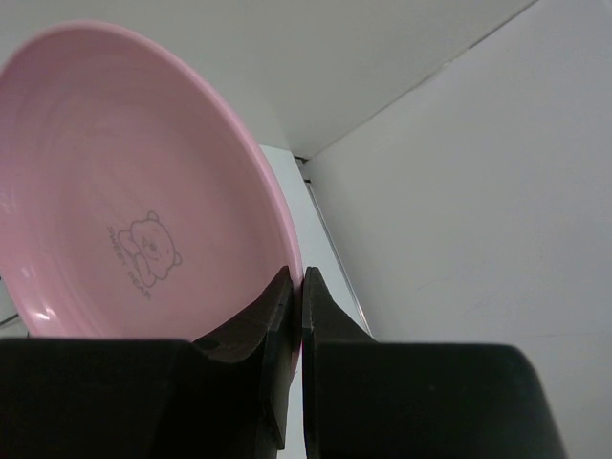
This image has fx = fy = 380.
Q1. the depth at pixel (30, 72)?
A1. 161 millimetres.

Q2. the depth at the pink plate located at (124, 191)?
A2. 180 millimetres.

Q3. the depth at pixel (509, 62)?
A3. 628 millimetres.

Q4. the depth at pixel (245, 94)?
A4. 545 millimetres.

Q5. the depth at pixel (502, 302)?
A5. 639 millimetres.

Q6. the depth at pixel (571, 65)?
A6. 581 millimetres.

